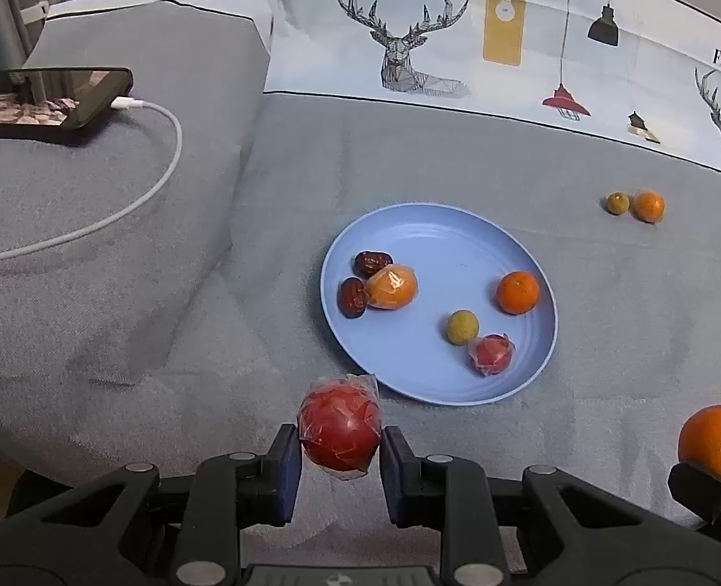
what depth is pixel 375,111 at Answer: 21.8 inches
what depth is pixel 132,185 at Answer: 10.2 inches
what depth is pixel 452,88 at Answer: 23.7 inches
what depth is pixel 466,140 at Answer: 21.2 inches
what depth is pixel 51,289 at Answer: 8.2 inches
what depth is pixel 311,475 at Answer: 11.4 inches
